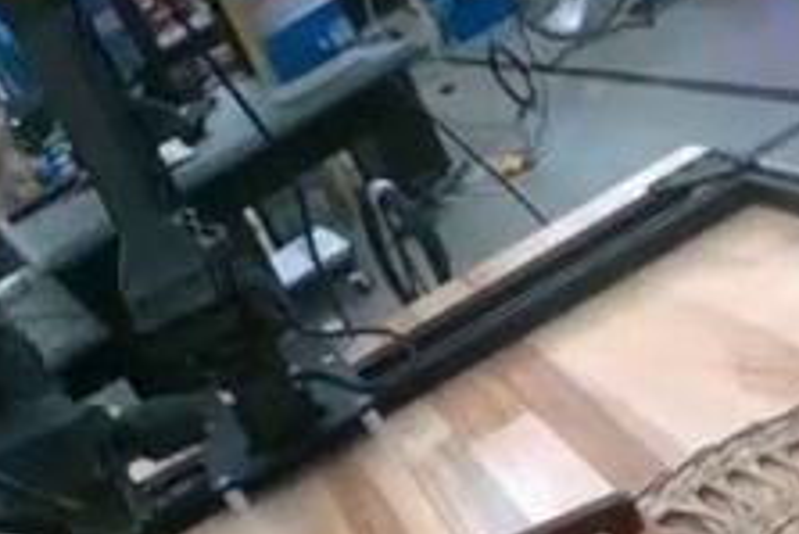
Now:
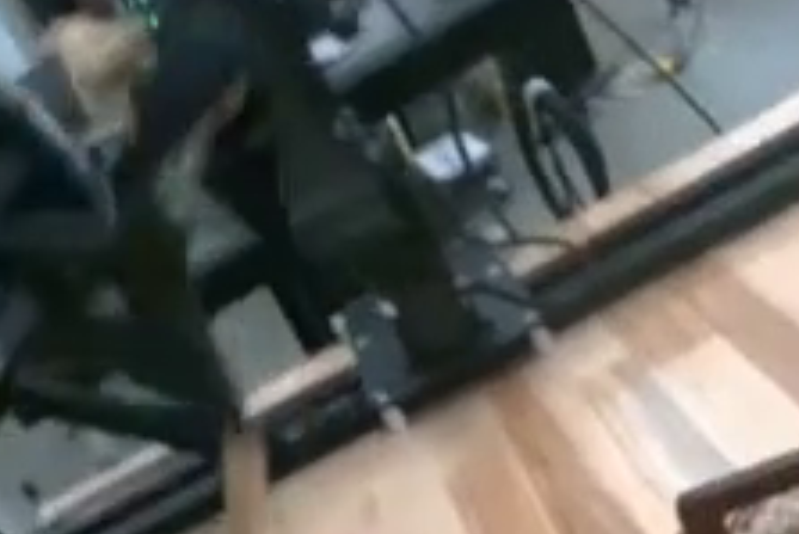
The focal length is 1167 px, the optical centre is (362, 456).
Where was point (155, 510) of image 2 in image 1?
out of view
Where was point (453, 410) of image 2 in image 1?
[290, 489]
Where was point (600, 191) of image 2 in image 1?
[441, 281]
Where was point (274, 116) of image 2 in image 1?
[118, 217]
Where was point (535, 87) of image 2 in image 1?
[378, 187]
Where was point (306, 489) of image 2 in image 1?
out of view
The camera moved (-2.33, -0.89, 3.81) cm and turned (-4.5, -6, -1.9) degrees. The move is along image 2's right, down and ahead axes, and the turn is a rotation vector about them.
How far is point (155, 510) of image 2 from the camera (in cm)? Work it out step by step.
Match in image 1: out of view, so can't triangulate
Depth by eye ≈ 79.8 cm
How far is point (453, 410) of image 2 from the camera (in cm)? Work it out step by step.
Match in image 1: (290, 489)
Lens distortion: small
Corrected for the turn = (290, 489) rotated by (4.5, 6, 1.9) degrees = (413, 397)
Shift in x = 413 - 453 = -40 px
Pixels from centre = 413 - 362 = 51 px
Depth = (focal length * move right - pixels from centre * move ahead) / shift = (1167 * (-2.33) - 51 * 3.81) / (-40) = (-2719.11 - 194.31) / (-40) = -2913.42 / (-40) = 72.8 cm
